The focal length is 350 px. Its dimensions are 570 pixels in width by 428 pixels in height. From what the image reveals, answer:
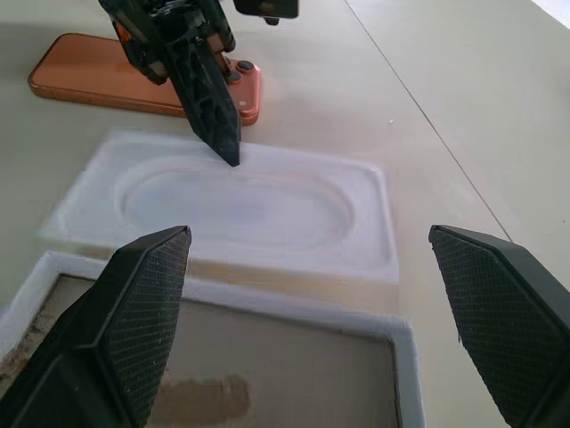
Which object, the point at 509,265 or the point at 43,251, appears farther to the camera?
the point at 43,251

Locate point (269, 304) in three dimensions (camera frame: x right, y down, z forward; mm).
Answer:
(-6, 45, 175)

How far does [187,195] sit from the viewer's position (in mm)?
217

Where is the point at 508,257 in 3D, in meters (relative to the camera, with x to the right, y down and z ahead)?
(0.045, 0.009, 0.070)

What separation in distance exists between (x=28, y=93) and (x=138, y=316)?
268 millimetres

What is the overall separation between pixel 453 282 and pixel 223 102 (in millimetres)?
172

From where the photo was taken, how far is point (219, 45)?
0.219m

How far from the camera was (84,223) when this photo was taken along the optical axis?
18.9cm

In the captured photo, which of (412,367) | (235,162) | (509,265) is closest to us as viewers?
(509,265)

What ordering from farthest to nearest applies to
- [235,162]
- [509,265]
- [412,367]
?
[235,162] → [412,367] → [509,265]

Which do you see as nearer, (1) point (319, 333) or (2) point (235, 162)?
(1) point (319, 333)

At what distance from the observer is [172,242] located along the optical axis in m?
0.086

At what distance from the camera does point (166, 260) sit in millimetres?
82

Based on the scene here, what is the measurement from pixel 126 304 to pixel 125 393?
1.5 centimetres

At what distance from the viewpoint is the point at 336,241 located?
213 millimetres

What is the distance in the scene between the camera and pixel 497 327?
0.229ft

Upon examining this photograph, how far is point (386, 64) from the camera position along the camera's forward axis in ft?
1.264

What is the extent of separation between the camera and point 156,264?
7.6 centimetres

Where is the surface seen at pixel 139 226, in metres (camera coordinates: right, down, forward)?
(-0.079, 0.007, 0.196)

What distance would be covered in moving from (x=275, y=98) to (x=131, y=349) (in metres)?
0.270

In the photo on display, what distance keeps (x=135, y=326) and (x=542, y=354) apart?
7.1 cm

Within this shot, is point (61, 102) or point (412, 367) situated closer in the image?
point (412, 367)

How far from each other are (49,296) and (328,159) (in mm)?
192
